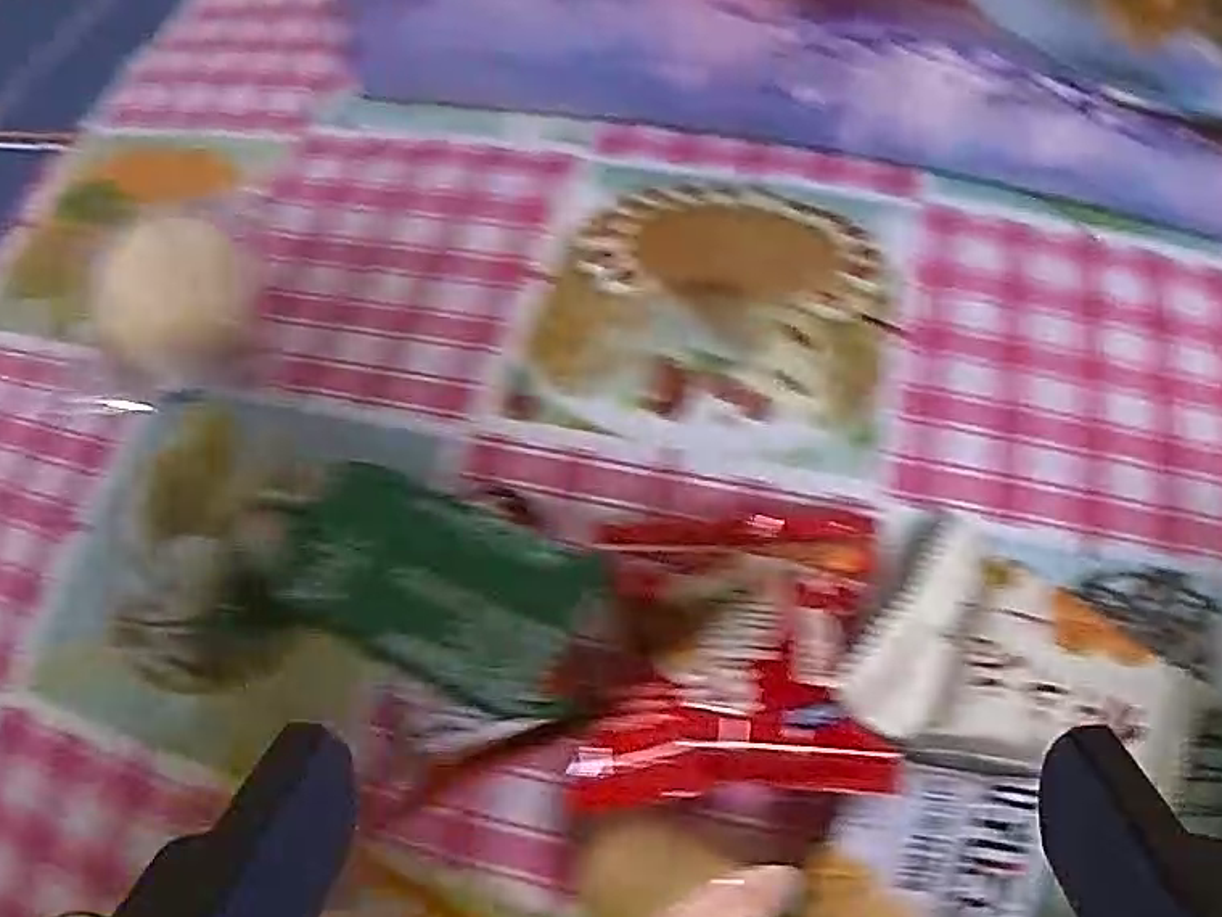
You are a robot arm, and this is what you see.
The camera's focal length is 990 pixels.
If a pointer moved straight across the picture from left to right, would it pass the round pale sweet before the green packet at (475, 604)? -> yes
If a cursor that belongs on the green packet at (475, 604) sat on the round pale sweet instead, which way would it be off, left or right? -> left
